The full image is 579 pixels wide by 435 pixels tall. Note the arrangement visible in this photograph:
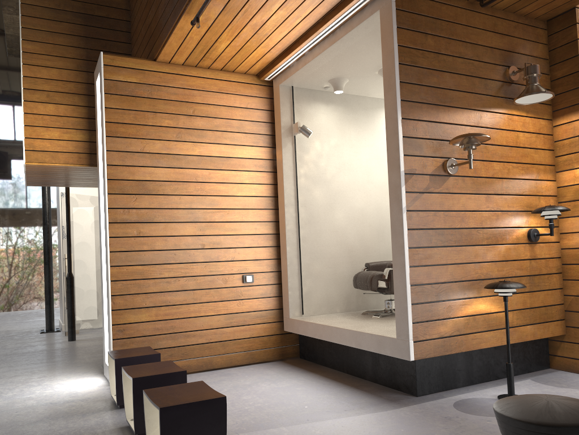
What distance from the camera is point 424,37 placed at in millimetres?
3757

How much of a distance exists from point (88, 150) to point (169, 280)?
198 centimetres

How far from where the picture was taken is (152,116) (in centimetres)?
485

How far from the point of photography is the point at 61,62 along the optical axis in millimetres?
5595

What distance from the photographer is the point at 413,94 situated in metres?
3.68

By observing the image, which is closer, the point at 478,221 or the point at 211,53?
the point at 478,221

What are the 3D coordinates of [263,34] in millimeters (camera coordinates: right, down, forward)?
(-232, -1829, 4416)

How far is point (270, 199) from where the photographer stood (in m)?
5.38

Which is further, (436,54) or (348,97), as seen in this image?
(348,97)

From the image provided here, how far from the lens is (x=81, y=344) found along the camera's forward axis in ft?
23.3

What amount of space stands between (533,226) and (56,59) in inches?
205

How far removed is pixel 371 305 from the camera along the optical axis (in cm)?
569

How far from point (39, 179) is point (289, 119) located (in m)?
3.37

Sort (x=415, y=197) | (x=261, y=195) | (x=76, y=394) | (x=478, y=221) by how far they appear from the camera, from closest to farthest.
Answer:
(x=415, y=197)
(x=478, y=221)
(x=76, y=394)
(x=261, y=195)

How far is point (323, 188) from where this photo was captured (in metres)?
5.48

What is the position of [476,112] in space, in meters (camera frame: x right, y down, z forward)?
(1.49, -1.03, 3.97)

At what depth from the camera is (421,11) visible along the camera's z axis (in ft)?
12.3

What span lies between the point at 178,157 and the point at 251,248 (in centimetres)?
118

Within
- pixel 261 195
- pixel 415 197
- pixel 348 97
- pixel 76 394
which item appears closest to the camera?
pixel 415 197

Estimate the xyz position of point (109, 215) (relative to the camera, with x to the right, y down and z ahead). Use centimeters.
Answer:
(-166, -25, 462)

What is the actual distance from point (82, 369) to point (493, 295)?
13.7 ft

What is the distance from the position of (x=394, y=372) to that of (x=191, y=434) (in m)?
2.01
